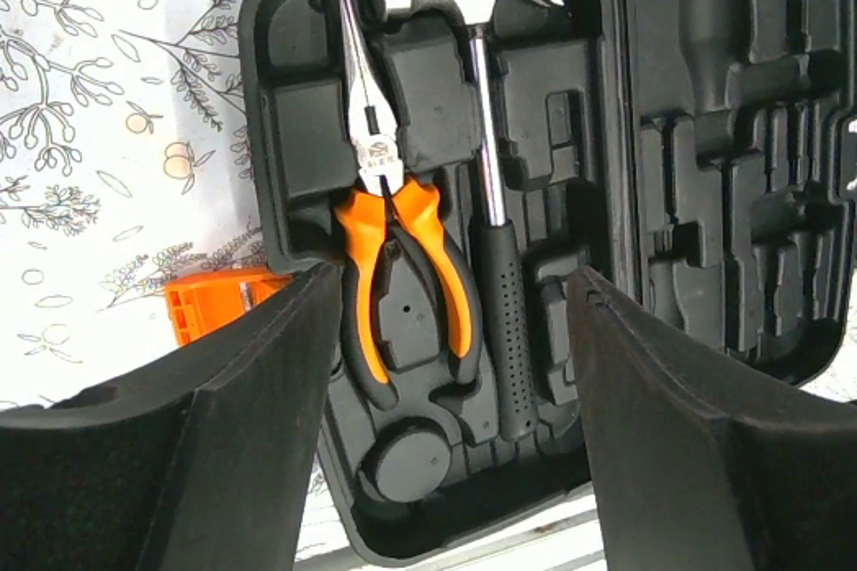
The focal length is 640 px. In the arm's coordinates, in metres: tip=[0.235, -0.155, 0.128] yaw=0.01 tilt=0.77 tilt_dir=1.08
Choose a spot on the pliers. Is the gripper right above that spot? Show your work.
Pliers: pixel (362, 218)
Spot straight below the gripper: (345, 194)
Gap right in the picture ≈ 0.005 m
Gap up in the picture ≈ -0.009 m
Picture right, in the arm's axes = (cos(yaw), sin(yaw)) = (cos(0.01), sin(0.01)) = (1.000, 0.010)
Picture up, in the arm's axes = (-sin(yaw), cos(yaw)) = (-0.010, 1.000)
Move = gap right * picture right + gap up * picture up = 0.005 * (1.000, 0.010) + (-0.009) * (-0.010, 1.000) = (0.005, -0.009) m
Goal = tip + move = (0.235, -0.155) + (0.005, -0.009) = (0.240, -0.164) m
Distance to move = sqrt(0.005^2 + (-0.009)^2) = 0.010 m
Lined up (within 0.02 m)? 0.010 < 0.02, so yes
